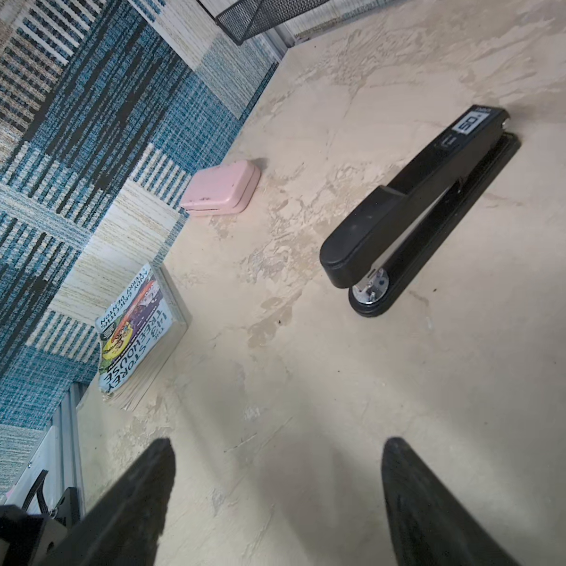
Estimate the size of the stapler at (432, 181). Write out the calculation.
Actual span ≈ 14.1 cm
Endpoints: (345, 288), (493, 107)
Span in pixels = sqrt((493 - 345)^2 + (288 - 107)^2) = 234 px
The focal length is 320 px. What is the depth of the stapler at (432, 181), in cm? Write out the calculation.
Depth = focal length * actual span / span in pixels = 320 * 14.1 / 234 = 19.3 cm
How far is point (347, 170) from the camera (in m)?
0.325
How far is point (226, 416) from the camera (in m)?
0.296
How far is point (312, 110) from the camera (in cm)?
42.7
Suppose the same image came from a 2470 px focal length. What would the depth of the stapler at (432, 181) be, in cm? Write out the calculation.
Depth = focal length * actual span / span in pixels = 2470 * 14.1 / 234 = 148.8 cm
